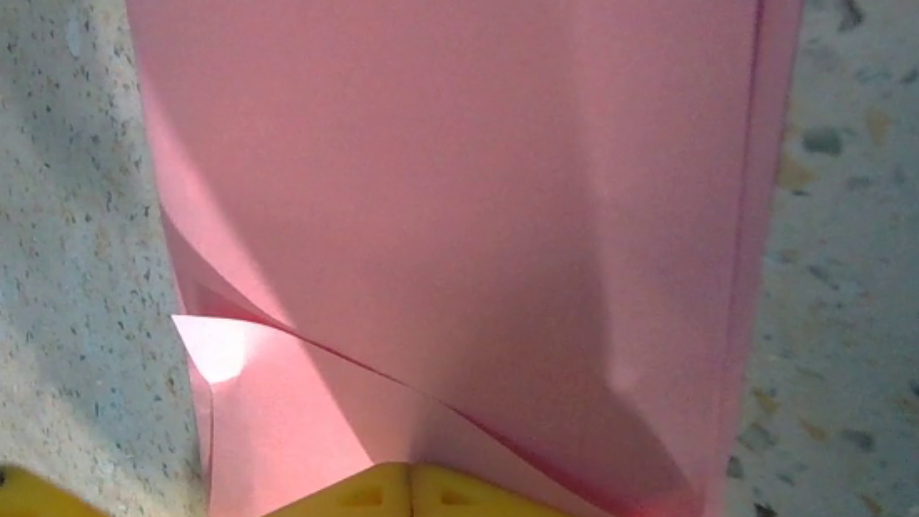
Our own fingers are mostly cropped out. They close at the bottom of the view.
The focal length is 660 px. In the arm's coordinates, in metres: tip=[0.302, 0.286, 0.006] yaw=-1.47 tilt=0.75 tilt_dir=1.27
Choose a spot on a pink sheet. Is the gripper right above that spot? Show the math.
Pink sheet: at (464, 89)
Spot straight below the gripper: (419, 495)
Error right in the picture ≈ 0.010 m
Error up in the picture ≈ 0.056 m
Picture right, in the arm's axes = (cos(yaw), sin(yaw)) = (cos(-1.47), sin(-1.47)) = (0.101, -0.995)
Picture up, in the arm's axes = (-sin(yaw), cos(yaw)) = (0.995, 0.101)
Move = error right × picture right + error up × picture up = 0.010 × (0.101, -0.995) + 0.056 × (0.995, 0.101) = (0.057, -0.004) m
Goal = tip + move = (0.302, 0.286) + (0.057, -0.004) = (0.359, 0.282) m
Distance to move = √(0.057² + (-0.004)²) = 0.057 m
Lined up (within 0.02 m)? 0.057 ≥ 0.02, so no
